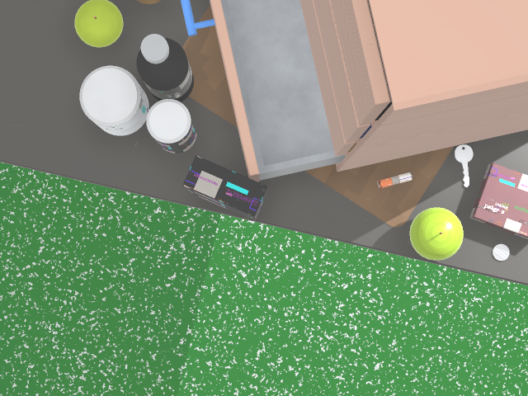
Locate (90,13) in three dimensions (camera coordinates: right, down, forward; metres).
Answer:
(-0.219, -0.232, 1.373)

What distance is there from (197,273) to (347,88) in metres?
1.38

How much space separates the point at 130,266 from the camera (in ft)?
7.66

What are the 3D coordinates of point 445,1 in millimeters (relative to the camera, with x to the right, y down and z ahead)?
(139, -150, 831)

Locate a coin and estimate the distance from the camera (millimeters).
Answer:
(501, 252), 1413 millimeters

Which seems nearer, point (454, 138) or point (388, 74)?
point (388, 74)

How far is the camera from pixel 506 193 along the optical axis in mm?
1390

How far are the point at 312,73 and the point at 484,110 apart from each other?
1.487 ft

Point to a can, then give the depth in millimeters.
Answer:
(114, 101), 1312 millimeters

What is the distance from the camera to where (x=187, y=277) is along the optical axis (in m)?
2.33

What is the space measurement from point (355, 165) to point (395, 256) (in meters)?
0.99

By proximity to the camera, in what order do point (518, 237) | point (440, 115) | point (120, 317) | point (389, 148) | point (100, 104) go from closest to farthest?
point (440, 115) < point (389, 148) < point (100, 104) < point (518, 237) < point (120, 317)

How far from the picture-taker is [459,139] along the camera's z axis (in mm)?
1310

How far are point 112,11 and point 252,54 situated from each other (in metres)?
0.19

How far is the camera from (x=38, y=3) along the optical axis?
56.27 inches

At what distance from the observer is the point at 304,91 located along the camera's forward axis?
141.6cm

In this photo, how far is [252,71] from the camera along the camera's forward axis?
1417mm

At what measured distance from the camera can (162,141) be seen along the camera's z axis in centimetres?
128.9

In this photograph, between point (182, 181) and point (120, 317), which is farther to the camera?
point (120, 317)
